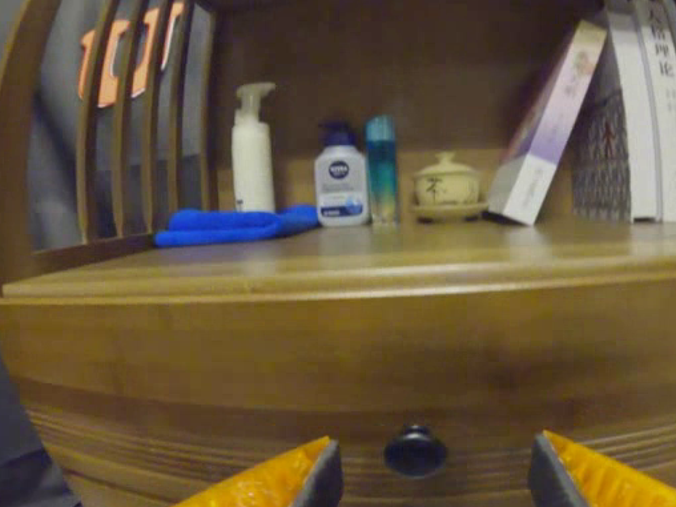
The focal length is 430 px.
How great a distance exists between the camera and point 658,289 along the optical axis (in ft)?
0.48

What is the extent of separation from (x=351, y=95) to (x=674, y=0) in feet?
1.31

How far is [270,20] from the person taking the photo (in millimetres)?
516

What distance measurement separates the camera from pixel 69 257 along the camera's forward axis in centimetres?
30.2

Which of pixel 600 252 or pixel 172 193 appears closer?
pixel 600 252

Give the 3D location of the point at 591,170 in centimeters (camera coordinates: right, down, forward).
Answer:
(26.6, -10.7, 39.4)

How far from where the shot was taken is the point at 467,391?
0.565 feet

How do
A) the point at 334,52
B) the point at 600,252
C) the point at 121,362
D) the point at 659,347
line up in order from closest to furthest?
the point at 659,347 < the point at 600,252 < the point at 121,362 < the point at 334,52

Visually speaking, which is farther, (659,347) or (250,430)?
(250,430)

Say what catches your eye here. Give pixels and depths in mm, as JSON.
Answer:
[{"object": "wooden countertop", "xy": [425, 266], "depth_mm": 184}, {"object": "lidded ceramic cup", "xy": [446, 185], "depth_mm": 428}, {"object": "small white bottle", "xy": [341, 174], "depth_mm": 493}, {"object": "white pump bottle", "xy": [253, 147], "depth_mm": 468}, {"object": "blue cloth", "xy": [233, 225], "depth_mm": 412}]

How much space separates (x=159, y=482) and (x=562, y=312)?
0.26 metres

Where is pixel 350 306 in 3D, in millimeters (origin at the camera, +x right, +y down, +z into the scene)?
(5, 25, 175)

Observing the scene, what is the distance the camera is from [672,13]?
0.26 metres

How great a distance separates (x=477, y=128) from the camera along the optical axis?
1.588 feet

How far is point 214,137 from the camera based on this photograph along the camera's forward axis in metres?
0.55

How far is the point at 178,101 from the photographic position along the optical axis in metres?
0.46

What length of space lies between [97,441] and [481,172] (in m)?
0.49

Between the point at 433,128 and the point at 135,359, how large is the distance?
1.440 feet
